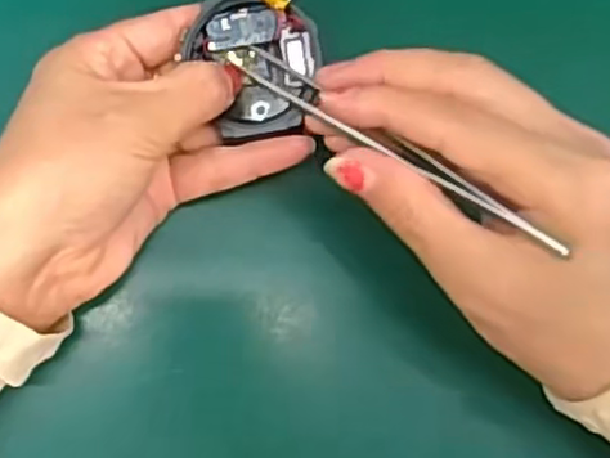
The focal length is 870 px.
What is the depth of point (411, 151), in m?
0.268
